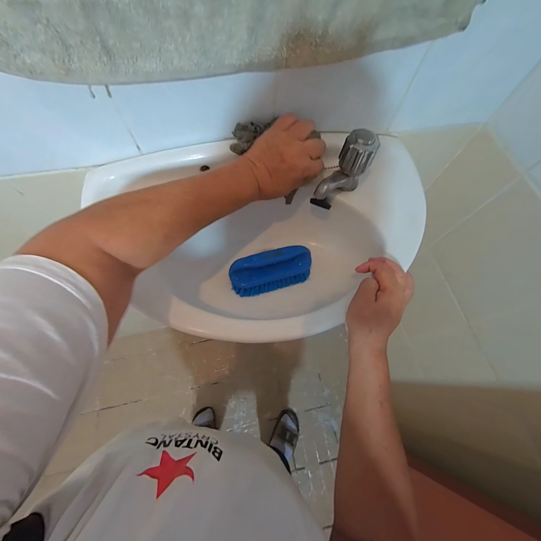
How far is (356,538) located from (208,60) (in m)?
0.518

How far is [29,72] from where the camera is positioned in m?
0.231

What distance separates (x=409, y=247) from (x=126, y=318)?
4.355 ft

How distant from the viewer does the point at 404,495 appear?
0.257 meters

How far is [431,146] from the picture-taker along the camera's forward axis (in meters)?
0.566

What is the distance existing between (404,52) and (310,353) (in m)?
1.126

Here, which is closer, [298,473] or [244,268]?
[244,268]

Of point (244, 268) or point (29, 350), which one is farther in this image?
point (244, 268)

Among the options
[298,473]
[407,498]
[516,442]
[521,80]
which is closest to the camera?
[407,498]

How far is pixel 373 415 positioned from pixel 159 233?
31.2cm

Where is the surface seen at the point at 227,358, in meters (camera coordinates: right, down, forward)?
(-0.218, 0.442, 1.250)

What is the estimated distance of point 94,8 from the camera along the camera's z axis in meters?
0.201

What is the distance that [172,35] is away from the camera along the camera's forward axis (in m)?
0.225

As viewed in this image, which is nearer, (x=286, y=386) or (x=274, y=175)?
(x=274, y=175)

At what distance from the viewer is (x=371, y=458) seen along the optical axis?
0.905ft

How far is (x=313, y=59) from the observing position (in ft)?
0.860

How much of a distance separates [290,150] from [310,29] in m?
0.115

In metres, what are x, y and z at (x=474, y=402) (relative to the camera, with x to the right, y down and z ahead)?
(0.512, 0.331, 0.624)

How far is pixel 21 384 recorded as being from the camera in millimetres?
139

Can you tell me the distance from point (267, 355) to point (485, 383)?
85.9cm

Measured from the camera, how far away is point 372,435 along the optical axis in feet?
0.928

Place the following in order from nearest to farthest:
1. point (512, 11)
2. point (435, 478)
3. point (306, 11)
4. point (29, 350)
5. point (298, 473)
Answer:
point (29, 350) < point (306, 11) < point (512, 11) < point (435, 478) < point (298, 473)

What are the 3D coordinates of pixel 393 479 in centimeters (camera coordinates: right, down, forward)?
(13.0, 22.1, 26.3)
